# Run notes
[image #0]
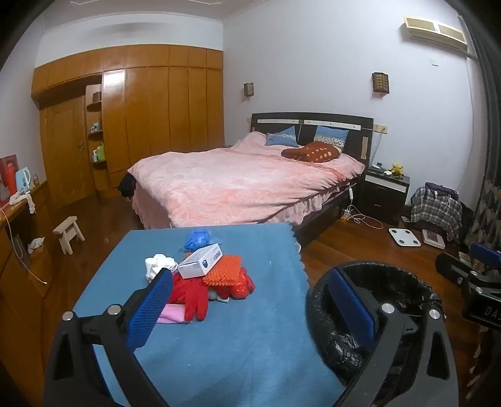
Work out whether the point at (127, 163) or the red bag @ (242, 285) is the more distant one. the point at (127, 163)
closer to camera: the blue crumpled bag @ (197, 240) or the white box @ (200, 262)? the white box
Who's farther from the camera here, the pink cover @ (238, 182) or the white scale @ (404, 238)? the white scale
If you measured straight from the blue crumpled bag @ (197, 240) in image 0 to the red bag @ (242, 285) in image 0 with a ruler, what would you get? 8.5 inches
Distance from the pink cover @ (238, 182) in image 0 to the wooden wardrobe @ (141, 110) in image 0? 103.1 inches
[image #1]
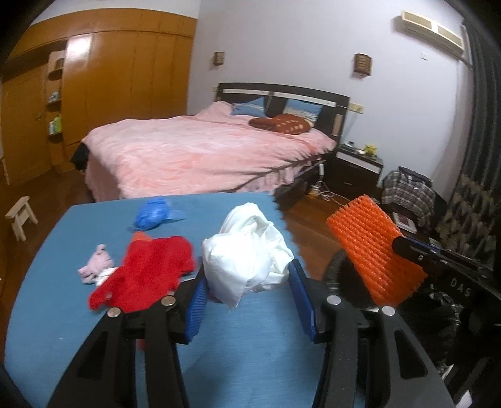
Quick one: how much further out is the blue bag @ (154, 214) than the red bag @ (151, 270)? 5.4 inches
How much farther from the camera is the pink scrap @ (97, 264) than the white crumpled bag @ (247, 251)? 4.8 inches
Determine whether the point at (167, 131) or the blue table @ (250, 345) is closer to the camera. the blue table @ (250, 345)
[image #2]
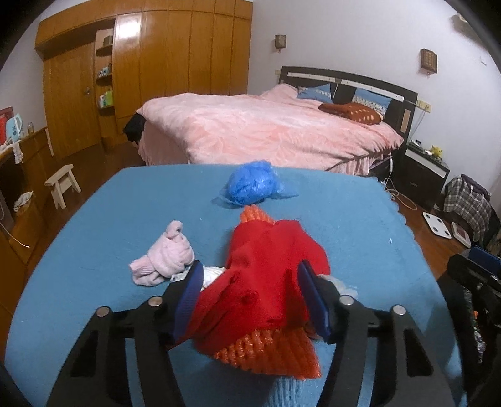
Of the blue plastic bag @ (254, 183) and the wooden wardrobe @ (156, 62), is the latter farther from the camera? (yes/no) yes
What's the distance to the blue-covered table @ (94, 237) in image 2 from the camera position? 7.8 inches
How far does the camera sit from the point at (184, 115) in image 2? 22.5 inches
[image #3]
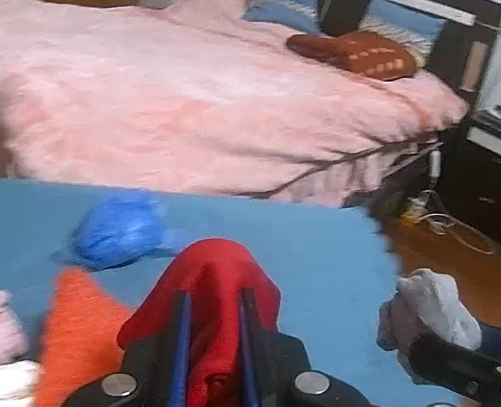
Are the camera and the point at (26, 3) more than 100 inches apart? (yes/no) no
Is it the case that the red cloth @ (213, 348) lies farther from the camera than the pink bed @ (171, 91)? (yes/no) no
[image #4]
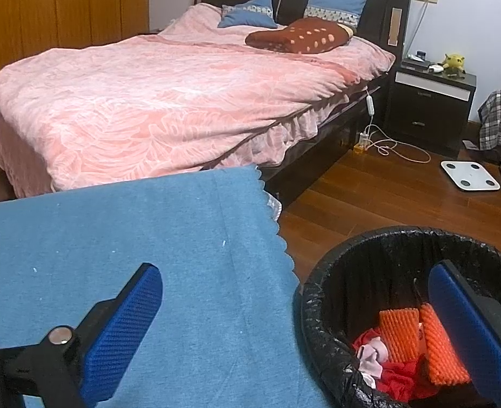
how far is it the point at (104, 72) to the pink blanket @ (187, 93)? 22.4 inches
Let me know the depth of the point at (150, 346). 13.4 inches
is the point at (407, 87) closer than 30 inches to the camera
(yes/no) no
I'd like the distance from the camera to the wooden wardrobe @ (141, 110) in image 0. 93.8 inches
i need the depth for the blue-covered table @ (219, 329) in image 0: 12.3 inches
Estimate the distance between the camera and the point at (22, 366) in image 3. 7.4 inches
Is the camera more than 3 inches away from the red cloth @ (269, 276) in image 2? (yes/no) yes
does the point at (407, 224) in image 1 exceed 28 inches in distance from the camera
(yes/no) yes
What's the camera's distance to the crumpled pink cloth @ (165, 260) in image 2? 6.0 inches
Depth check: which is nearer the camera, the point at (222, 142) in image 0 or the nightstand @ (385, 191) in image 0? the nightstand @ (385, 191) in image 0
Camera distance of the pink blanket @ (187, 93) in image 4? 37.9 inches
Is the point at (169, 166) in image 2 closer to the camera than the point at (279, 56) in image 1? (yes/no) yes
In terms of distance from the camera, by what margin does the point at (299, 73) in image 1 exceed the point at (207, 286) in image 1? 68.1 inches
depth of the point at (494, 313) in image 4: 3.0 inches
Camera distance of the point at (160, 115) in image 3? 26.5 inches
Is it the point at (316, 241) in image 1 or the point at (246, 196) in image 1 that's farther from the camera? the point at (316, 241) in image 1
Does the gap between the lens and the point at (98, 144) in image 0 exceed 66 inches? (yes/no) yes
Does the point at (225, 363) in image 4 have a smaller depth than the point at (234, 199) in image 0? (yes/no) yes
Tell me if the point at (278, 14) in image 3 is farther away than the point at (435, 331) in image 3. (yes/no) yes
